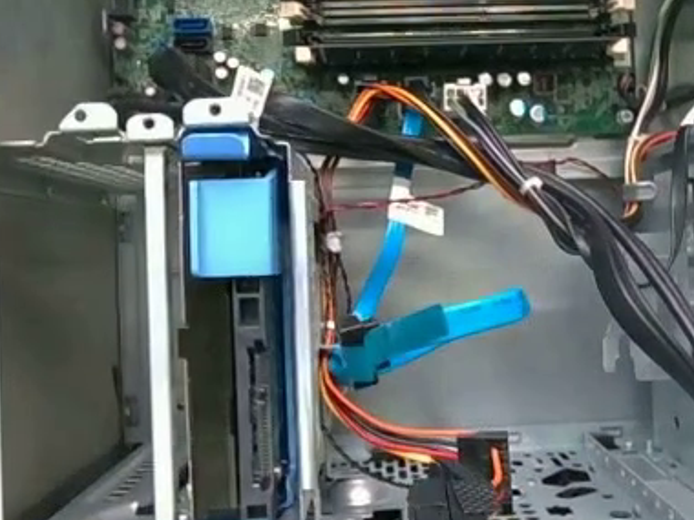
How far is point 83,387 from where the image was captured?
300mm

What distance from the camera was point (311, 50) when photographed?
0.313 metres

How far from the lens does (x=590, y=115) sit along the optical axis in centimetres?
33.2

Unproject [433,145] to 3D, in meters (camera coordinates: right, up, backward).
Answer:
(0.035, 0.046, -0.289)

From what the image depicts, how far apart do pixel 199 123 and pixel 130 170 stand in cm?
8.7

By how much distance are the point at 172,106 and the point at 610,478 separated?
23.2cm

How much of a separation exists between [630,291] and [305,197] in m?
0.111

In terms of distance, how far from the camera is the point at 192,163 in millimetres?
200

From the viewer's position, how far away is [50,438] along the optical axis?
0.863ft

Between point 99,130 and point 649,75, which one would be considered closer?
point 99,130

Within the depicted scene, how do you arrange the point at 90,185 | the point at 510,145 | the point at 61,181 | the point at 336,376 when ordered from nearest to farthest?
the point at 336,376 < the point at 61,181 < the point at 90,185 < the point at 510,145

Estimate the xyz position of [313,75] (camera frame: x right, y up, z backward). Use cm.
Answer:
(-1.5, 8.6, -33.6)

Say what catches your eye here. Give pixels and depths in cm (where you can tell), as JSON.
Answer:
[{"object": "blue data cable", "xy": [424, 336]}, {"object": "disk", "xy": [234, 373], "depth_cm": 20.3}]

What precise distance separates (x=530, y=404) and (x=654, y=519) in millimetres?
111

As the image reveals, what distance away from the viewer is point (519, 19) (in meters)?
0.325

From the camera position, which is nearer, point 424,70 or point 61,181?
point 61,181

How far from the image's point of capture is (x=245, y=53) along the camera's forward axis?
337 mm

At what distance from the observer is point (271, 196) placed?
0.656ft
